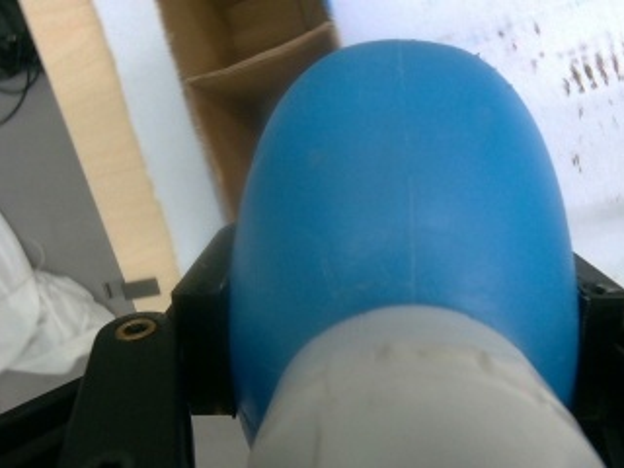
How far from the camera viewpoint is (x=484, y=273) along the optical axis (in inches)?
2.60

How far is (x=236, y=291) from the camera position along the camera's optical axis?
78 mm

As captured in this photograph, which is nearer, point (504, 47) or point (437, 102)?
point (437, 102)

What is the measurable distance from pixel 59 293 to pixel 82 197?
270 millimetres

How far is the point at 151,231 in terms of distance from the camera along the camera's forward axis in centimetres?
47.2

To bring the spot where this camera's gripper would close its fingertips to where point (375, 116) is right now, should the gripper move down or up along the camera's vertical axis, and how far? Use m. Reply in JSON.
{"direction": "up", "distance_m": 0.028}

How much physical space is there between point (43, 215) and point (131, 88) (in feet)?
3.067

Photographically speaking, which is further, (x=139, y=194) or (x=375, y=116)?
(x=139, y=194)

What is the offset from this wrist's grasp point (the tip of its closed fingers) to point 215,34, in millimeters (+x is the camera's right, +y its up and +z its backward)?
(-96, 171, -238)

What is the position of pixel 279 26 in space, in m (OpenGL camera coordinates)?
(-0.029, 0.192, -0.391)

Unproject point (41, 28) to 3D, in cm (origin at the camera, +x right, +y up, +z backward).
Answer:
(-27.4, 20.9, -44.1)

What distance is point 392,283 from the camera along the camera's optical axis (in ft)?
0.215

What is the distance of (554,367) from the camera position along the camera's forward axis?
0.230ft

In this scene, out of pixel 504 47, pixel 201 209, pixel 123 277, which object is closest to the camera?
pixel 504 47

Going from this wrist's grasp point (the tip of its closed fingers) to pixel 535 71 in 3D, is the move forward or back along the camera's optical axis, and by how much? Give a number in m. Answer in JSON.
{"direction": "forward", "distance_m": 0.264}

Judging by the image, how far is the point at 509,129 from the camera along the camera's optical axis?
76 millimetres

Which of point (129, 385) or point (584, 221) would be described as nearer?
point (129, 385)

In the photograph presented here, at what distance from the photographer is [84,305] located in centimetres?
119.3

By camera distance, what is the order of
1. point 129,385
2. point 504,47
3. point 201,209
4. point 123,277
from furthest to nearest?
point 123,277 > point 201,209 > point 504,47 > point 129,385

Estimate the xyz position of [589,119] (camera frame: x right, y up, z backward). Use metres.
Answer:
(0.258, 0.106, -0.377)

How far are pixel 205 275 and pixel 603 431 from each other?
0.080 metres

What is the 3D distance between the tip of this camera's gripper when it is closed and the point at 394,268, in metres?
0.046

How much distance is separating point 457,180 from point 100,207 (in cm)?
48.3

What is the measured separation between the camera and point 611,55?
0.364 metres

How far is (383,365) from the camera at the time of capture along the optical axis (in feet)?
0.180

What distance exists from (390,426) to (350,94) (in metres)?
0.057

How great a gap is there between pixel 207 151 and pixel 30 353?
48.81 inches
